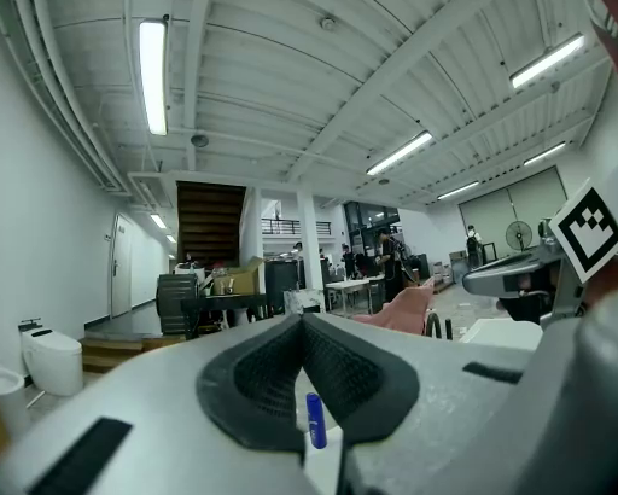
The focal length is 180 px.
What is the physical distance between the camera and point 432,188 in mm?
4705

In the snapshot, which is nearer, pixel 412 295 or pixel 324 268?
pixel 412 295

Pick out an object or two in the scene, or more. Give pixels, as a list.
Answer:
- blue bottle [316, 421]

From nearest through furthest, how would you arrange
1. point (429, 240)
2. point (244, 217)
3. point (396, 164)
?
point (396, 164)
point (244, 217)
point (429, 240)

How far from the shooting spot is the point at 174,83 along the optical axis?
1.079m

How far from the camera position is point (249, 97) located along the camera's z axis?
150.6cm

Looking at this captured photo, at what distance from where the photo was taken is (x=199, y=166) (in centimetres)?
258.3

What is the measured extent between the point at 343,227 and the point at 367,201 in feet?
6.681

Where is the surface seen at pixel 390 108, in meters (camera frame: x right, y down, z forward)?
(1.092, -1.764, 1.848)

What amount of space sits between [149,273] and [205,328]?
4063 mm

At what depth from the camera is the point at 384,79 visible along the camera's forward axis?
4.228 feet

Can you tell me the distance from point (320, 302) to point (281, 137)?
2494mm

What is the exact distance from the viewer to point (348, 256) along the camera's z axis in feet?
18.225

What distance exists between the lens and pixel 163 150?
1972 millimetres

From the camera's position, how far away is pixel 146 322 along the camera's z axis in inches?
133.70

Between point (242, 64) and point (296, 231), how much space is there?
6.012m

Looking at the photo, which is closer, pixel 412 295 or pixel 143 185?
pixel 412 295

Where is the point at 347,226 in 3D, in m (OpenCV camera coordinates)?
(1.442, -0.784, 6.787)
